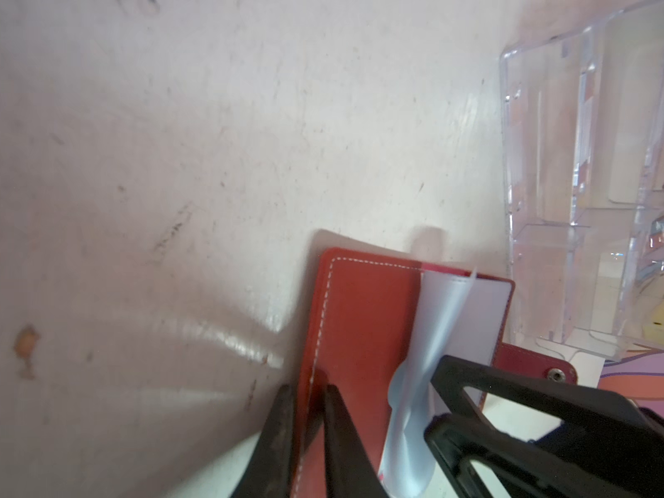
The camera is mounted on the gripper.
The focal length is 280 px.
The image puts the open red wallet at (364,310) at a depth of 104 millimetres.
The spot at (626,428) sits 117 millimetres from the camera.
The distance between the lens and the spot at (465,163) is 134 millimetres.
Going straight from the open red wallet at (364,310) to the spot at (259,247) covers 46 millimetres.
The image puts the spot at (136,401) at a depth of 66 millimetres.
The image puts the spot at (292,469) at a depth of 90 millimetres.
